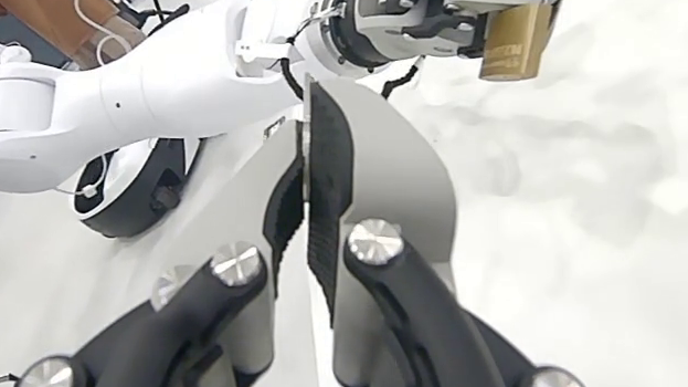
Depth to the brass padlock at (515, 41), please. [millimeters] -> 250
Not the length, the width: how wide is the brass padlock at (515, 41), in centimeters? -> 2.8
